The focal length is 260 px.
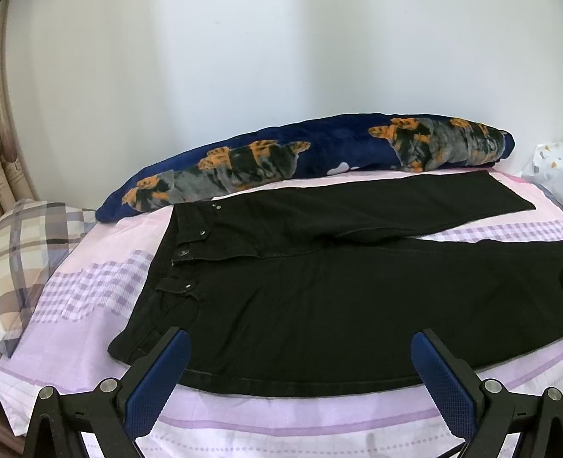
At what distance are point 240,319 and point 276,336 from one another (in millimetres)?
46

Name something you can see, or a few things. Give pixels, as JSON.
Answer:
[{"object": "plaid pillow", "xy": [7, 263]}]

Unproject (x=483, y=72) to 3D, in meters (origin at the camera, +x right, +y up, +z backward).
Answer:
(0.579, 0.486, -0.491)

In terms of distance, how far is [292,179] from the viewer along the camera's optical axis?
561 mm

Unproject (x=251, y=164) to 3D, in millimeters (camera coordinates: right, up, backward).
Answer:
(-62, 135, -534)

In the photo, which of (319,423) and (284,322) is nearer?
(319,423)

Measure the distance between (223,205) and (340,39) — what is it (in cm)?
48.8

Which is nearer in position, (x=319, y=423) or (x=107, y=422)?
(x=107, y=422)

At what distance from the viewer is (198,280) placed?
323 millimetres

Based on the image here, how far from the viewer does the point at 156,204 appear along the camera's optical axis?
55.4 centimetres

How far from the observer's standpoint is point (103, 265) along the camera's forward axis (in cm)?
42.2

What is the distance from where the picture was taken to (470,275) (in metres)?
0.27

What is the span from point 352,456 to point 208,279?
26.1cm

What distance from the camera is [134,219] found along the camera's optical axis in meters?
0.54

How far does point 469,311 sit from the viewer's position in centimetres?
22.5

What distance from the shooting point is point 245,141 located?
54.4 centimetres

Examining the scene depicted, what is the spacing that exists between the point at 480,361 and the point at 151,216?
0.62 m

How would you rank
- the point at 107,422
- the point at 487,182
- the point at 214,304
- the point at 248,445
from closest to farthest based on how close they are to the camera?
the point at 107,422 < the point at 248,445 < the point at 214,304 < the point at 487,182
